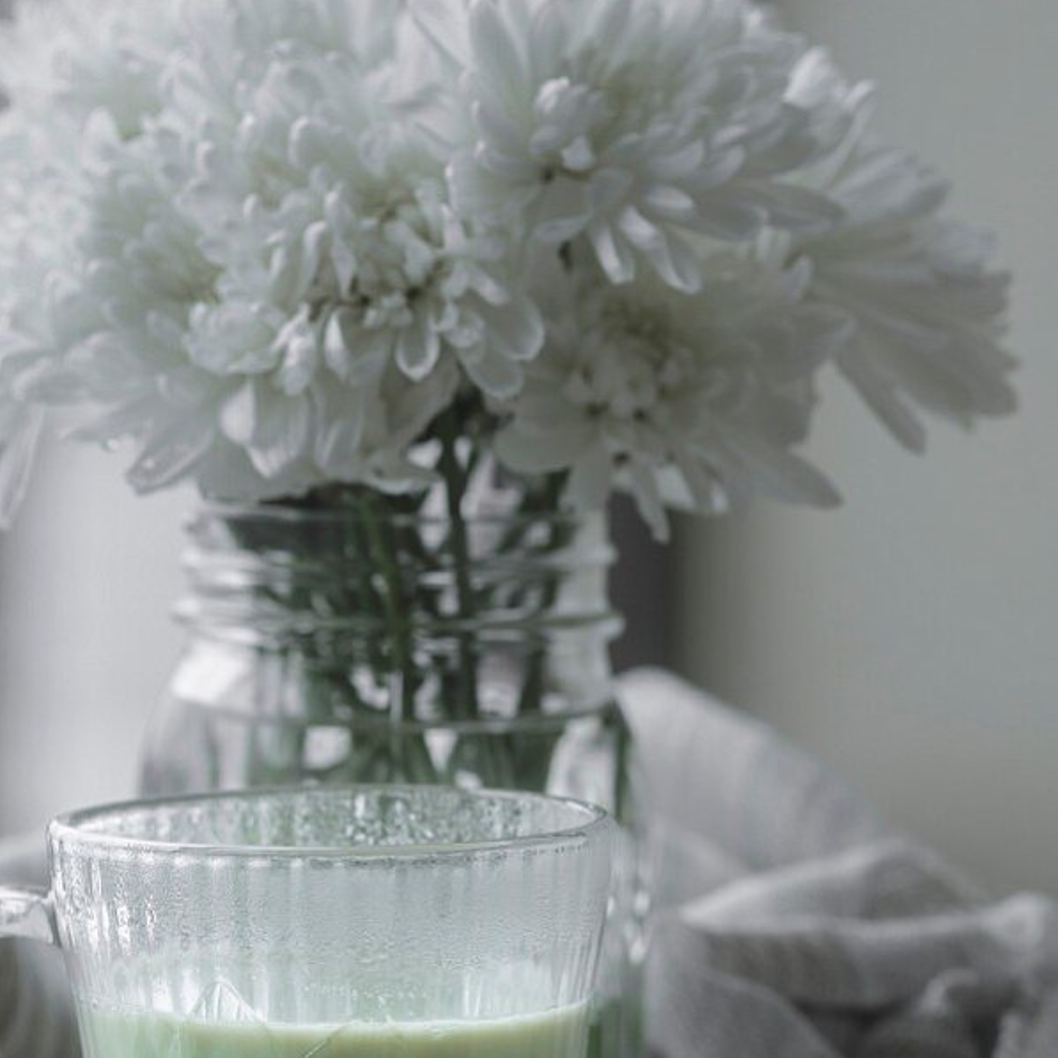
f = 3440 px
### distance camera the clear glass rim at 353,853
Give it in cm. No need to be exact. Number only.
51

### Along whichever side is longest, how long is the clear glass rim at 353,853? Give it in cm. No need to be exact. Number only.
9

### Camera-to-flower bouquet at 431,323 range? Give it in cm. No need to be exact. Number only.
59

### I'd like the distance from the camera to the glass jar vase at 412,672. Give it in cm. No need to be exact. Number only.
65

